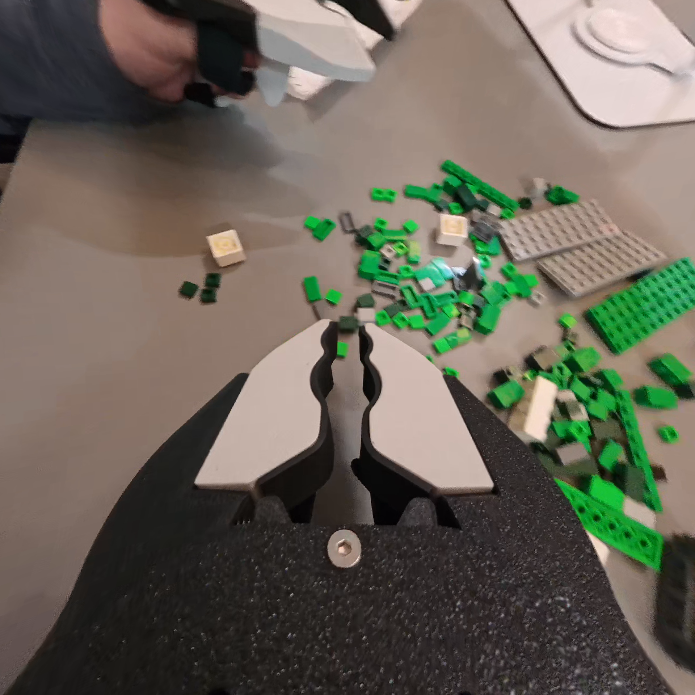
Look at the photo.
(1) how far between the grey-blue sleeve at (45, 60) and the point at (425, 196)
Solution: Just about 24.5 centimeters.
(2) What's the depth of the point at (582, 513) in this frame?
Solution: That's 14.7 centimeters.
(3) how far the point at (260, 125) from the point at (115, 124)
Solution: Estimated: 10.3 centimeters.
